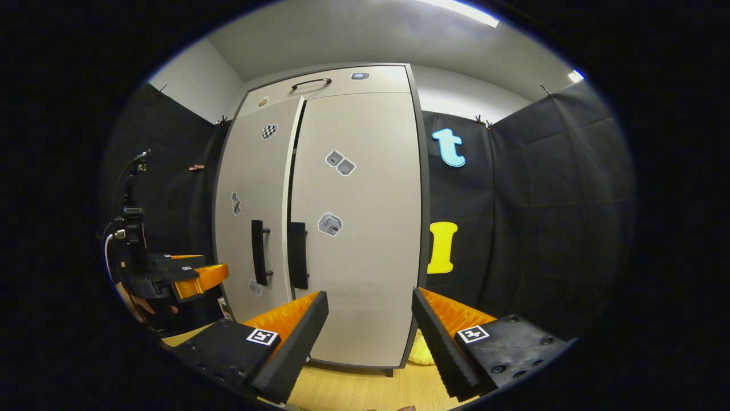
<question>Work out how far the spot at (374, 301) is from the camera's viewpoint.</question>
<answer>I'd estimate 12.3 in.</answer>
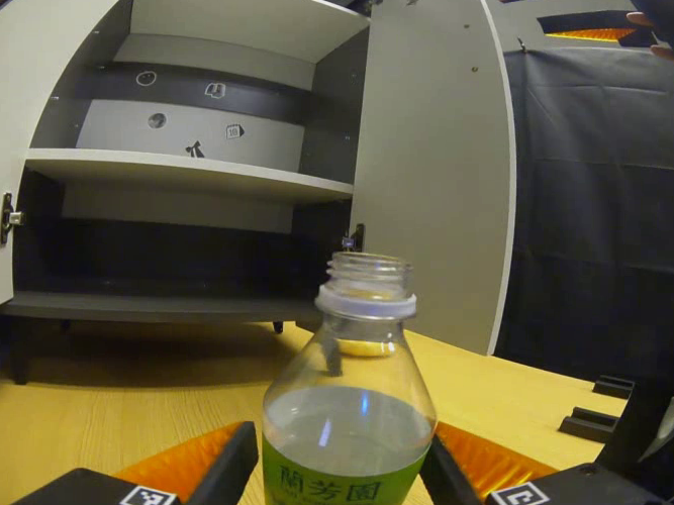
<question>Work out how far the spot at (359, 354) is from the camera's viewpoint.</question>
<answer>I'd estimate 4.1 in.</answer>
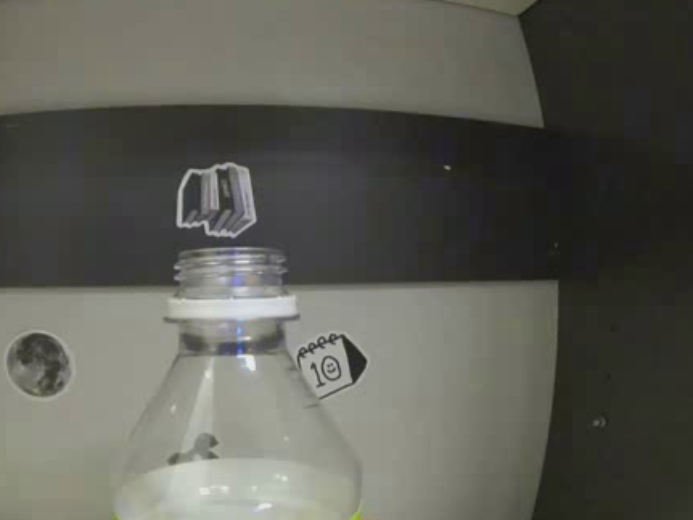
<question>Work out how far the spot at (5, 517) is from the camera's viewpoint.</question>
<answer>I'd estimate 9.7 in.</answer>
